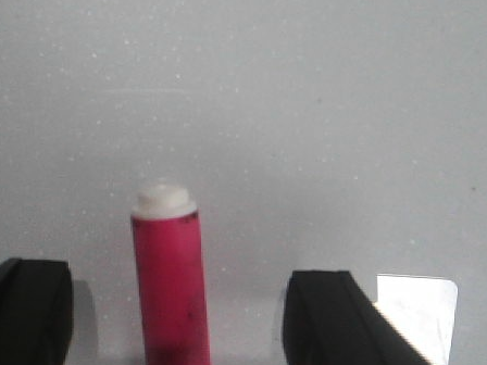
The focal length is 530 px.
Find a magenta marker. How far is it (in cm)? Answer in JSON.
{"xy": [165, 215], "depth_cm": 12.2}
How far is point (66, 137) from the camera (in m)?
0.132
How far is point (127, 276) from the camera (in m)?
0.135
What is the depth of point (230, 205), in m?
0.134
